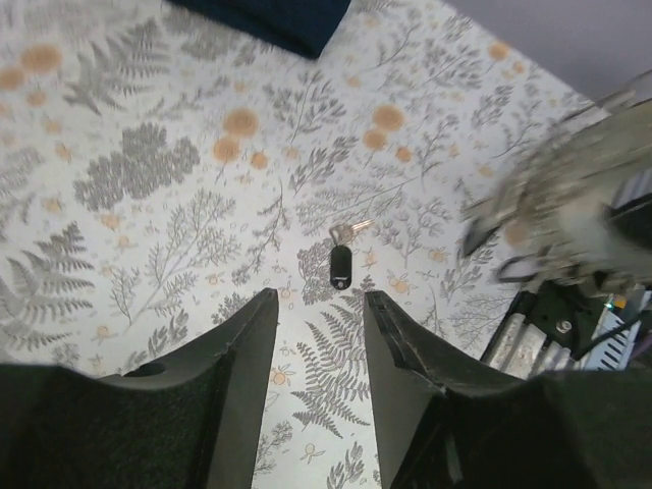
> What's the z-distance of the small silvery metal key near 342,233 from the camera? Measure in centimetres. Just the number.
43.0
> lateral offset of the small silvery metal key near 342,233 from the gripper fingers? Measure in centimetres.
right: 2.0
